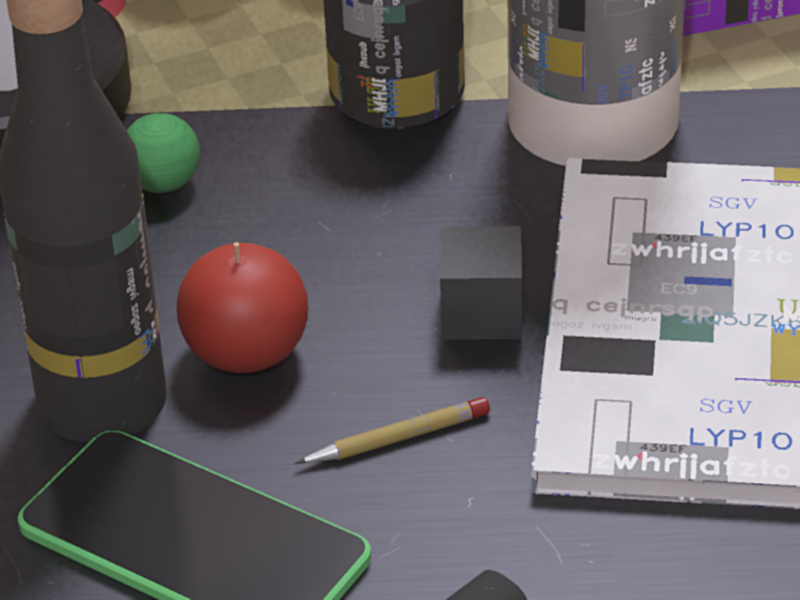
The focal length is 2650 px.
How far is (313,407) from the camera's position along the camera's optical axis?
121.1 cm

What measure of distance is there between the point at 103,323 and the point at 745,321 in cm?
29.7

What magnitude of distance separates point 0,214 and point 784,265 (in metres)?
0.389

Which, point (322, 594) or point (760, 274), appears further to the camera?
point (760, 274)

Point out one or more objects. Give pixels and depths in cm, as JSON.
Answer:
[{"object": "ball", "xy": [164, 151], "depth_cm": 130.8}, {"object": "block", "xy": [481, 282], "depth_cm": 122.0}]

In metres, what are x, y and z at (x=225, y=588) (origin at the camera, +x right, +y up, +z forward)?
(-0.073, -0.121, 1.117)

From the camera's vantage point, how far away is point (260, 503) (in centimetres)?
115.4

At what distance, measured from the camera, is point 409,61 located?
52.55 inches

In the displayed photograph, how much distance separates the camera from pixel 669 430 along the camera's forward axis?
3.844ft

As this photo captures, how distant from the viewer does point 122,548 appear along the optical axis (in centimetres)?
113.6

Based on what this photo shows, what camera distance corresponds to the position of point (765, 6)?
142.5 centimetres

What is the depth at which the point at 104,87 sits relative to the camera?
4.436 ft

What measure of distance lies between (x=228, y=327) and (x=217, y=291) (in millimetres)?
17

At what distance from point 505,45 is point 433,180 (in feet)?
0.402

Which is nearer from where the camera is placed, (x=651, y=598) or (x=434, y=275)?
(x=651, y=598)

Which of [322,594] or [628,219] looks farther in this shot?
[628,219]

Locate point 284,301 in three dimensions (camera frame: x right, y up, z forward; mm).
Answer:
(-52, -1, 1201)

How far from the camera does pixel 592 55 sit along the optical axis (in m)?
1.293
